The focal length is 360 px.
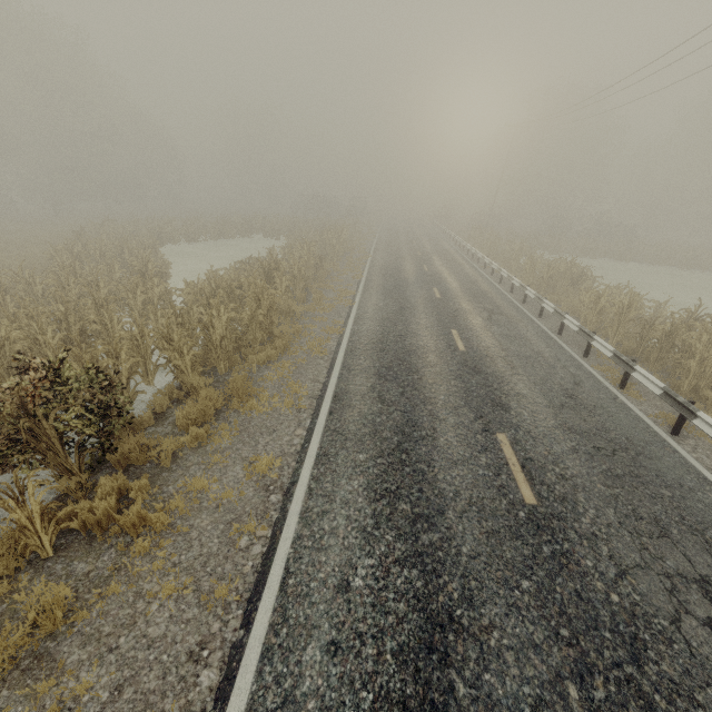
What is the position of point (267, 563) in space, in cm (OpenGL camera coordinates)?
(-116, -272, -466)

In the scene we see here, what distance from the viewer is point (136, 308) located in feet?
37.2

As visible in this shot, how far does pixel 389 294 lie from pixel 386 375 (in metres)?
7.92

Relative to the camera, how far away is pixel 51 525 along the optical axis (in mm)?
4598

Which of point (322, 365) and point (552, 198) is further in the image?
point (552, 198)

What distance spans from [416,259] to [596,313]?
13.5 metres

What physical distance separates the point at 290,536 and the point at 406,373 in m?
5.35

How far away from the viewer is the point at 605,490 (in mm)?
5902

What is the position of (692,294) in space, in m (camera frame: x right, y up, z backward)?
(22.61, 4.15, -23.92)

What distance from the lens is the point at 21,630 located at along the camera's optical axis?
3582 mm

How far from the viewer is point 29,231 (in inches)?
1040

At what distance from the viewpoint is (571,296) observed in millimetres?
17719

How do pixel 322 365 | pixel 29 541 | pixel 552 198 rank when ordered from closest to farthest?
1. pixel 29 541
2. pixel 322 365
3. pixel 552 198

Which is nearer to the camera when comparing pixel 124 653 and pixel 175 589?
pixel 124 653

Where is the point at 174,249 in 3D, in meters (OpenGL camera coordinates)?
(-14.74, 8.61, -28.84)

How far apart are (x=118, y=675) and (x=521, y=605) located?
440 centimetres

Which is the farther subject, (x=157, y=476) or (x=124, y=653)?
(x=157, y=476)

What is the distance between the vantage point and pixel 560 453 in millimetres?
6688

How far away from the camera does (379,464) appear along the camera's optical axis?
6258 millimetres

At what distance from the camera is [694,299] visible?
22547 millimetres

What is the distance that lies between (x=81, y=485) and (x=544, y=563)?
7170 millimetres

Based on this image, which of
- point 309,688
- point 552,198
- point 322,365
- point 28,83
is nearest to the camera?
point 309,688
